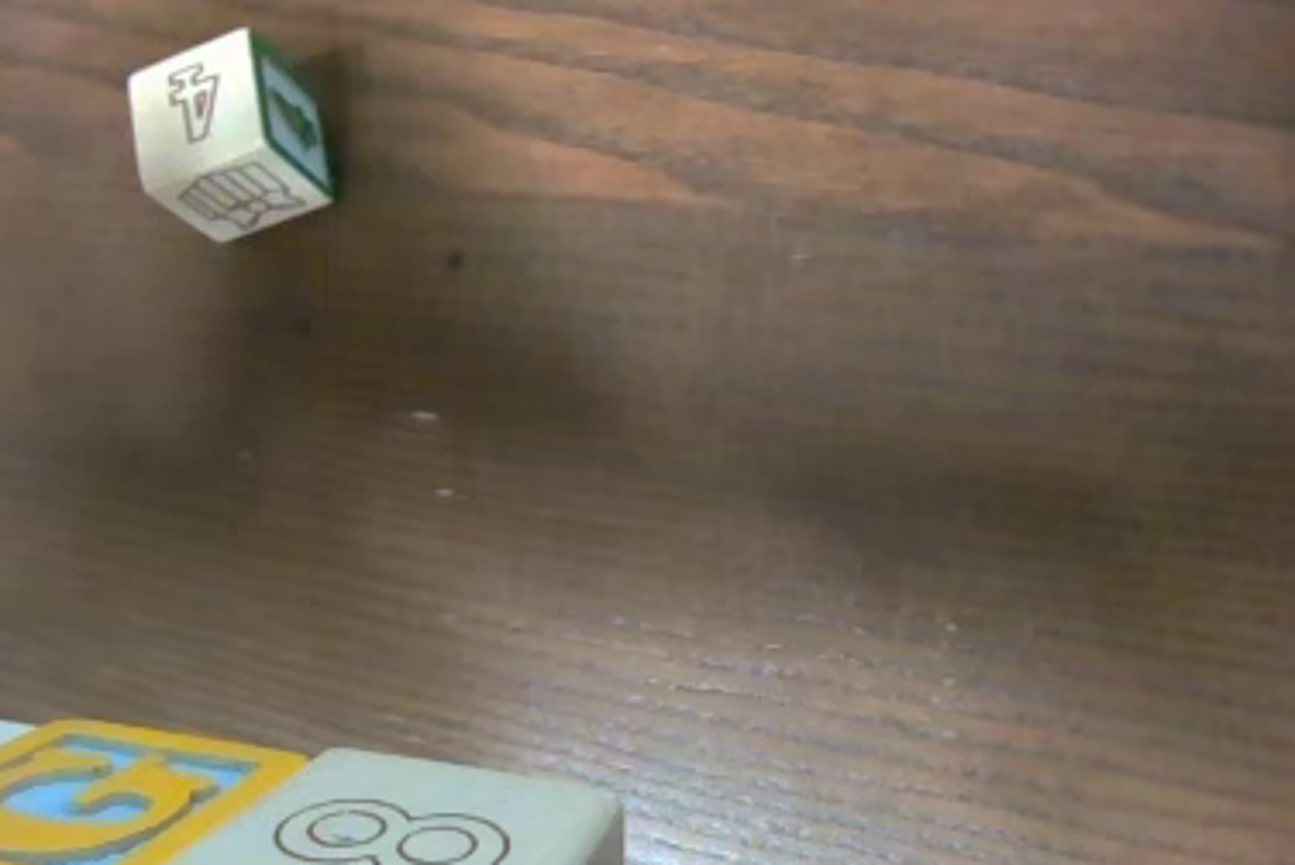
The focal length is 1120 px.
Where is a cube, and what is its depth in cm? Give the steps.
Position in the image: (232, 136)
Edge pixels: (139, 174), (314, 104)
Size in pixels = √((314 − 139)² + (174 − 104)²) = 188 px
Actual size ≈ 4.2 cm
Distance = focal length × actual size / size in pixels = 1120 × 4.2 / 188 = 25.0 cm
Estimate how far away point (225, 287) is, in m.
0.26
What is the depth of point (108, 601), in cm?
25.5
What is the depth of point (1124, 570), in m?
0.20
